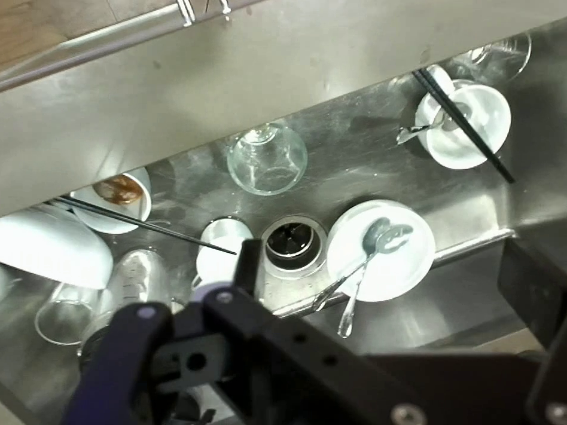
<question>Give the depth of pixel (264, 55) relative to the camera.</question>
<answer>35.9 centimeters</answer>
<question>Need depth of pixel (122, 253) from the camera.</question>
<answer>64.9 centimeters</answer>
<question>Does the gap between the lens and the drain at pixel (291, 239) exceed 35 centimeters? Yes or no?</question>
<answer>yes</answer>
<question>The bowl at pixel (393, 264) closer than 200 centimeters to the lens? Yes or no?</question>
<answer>yes</answer>
